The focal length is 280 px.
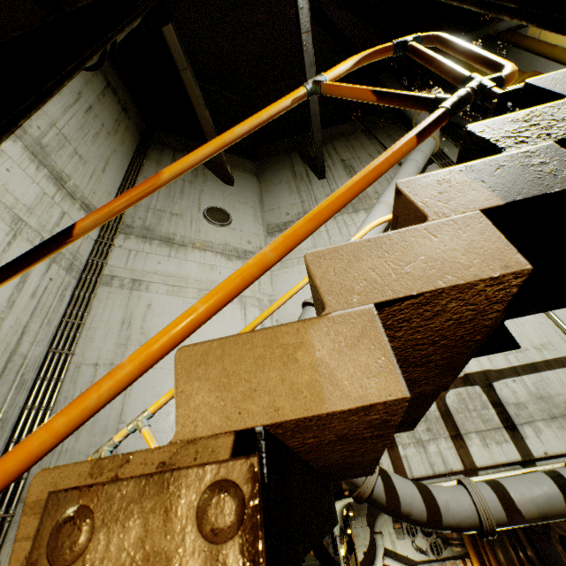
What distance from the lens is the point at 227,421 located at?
0.63m

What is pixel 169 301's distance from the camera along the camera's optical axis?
5828 mm

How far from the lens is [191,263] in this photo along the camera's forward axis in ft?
22.0

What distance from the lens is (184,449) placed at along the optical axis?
62 cm

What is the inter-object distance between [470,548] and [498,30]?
2350 centimetres

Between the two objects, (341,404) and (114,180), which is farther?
(114,180)

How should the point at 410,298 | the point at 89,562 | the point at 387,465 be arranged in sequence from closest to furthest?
1. the point at 89,562
2. the point at 410,298
3. the point at 387,465

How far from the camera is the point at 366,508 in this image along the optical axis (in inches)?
711

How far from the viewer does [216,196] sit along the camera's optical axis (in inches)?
346

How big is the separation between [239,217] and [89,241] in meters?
3.99

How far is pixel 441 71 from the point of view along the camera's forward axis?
176 cm

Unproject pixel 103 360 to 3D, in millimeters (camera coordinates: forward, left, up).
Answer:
(4648, 2956, -1271)

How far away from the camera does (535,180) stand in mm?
882

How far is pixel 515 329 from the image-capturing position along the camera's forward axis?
543 centimetres

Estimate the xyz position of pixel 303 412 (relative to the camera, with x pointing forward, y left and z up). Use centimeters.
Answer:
(61, -4, -28)

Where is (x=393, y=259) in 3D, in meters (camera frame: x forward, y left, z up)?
(0.81, -0.32, 0.07)

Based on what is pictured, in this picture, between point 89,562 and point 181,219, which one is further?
point 181,219

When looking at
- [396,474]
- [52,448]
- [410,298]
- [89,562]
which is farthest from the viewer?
[396,474]

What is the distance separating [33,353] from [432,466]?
6.30m

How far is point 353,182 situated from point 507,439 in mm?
5407

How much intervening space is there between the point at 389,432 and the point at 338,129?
507 inches

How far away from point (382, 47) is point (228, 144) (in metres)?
1.48

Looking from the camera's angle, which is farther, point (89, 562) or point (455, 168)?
point (455, 168)
